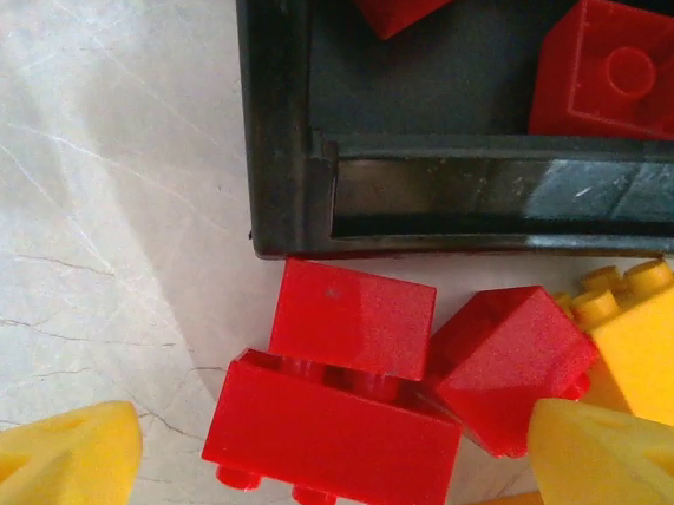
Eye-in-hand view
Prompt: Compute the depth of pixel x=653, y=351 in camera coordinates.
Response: 9.8 cm

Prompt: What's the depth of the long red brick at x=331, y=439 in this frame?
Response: 8.9 cm

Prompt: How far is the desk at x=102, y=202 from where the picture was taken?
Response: 12.0 cm

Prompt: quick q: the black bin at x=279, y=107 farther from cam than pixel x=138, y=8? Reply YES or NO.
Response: NO

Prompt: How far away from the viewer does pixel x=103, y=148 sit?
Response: 12.1 cm

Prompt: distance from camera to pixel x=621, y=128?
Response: 11.2 cm

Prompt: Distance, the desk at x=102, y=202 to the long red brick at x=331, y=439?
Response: 8.4 cm

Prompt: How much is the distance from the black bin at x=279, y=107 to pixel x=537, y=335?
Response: 6.8 cm

